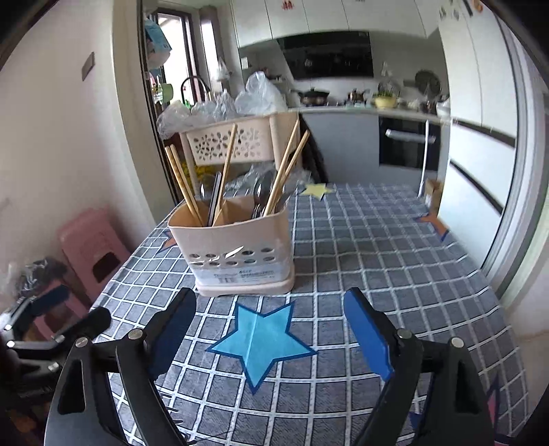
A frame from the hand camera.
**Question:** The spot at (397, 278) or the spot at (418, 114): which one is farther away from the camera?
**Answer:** the spot at (418, 114)

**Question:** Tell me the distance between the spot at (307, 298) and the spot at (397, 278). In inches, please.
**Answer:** 5.8 inches

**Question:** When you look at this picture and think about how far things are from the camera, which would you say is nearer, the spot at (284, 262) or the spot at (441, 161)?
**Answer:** the spot at (284, 262)

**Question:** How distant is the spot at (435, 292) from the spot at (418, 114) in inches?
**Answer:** 68.4 inches

